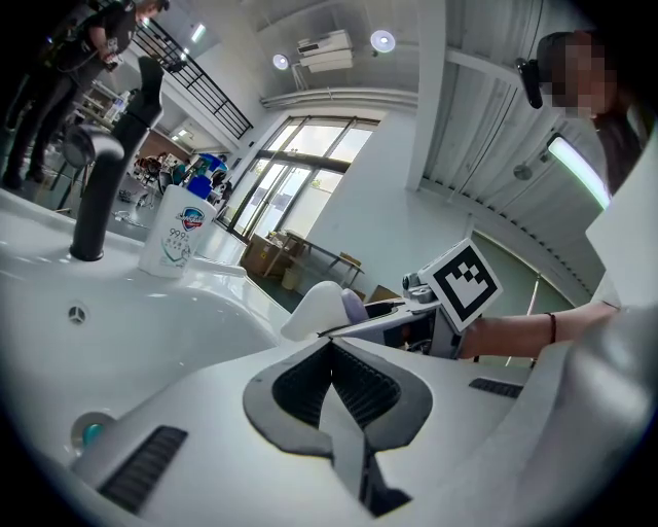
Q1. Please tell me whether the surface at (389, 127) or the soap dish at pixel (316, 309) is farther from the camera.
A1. The surface at (389, 127).

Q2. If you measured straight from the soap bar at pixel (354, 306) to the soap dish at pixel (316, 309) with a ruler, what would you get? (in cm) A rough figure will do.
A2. 4 centimeters.

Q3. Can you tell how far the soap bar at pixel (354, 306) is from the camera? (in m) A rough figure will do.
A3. 0.17 meters.

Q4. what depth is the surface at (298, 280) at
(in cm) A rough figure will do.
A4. 232 centimeters.

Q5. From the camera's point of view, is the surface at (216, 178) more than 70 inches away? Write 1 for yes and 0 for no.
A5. 1

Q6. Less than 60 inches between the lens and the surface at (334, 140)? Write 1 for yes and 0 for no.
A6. 0

